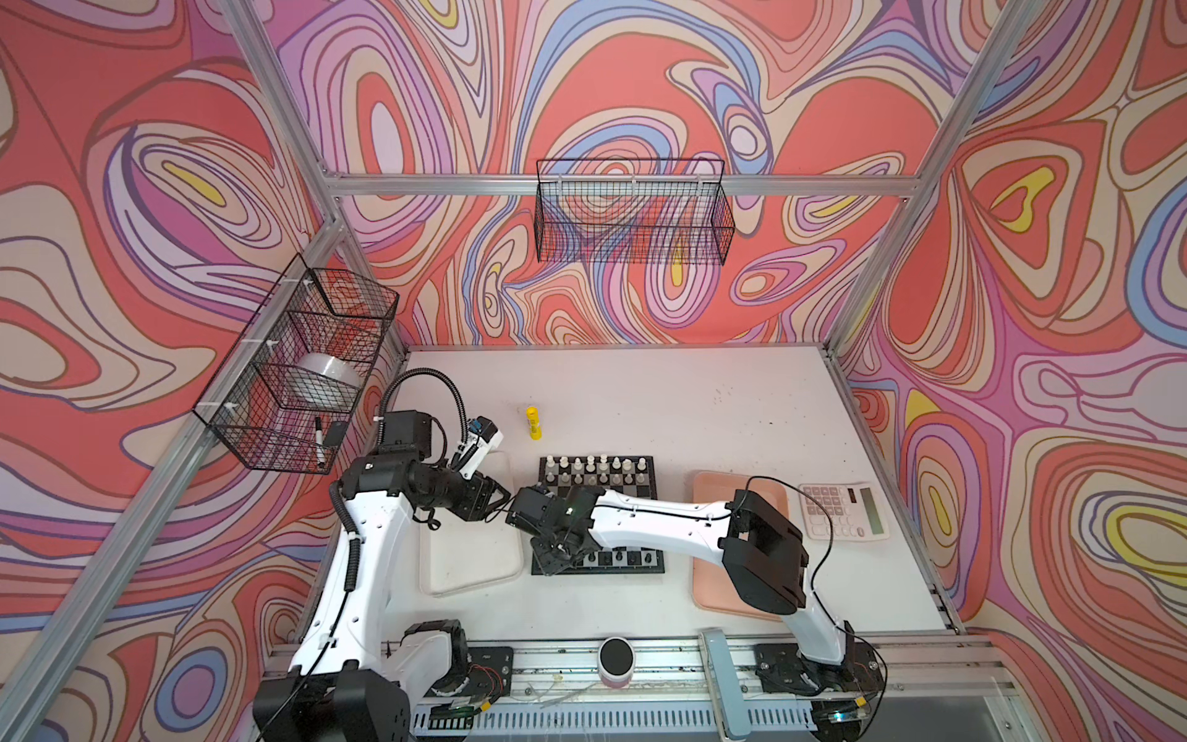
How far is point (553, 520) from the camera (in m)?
0.653
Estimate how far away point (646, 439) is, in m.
1.050
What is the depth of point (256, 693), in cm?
37.2
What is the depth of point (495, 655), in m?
0.759
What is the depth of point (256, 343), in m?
0.711
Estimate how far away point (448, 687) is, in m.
0.684
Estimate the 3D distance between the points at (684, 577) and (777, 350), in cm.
71.2
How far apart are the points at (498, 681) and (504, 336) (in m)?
0.808
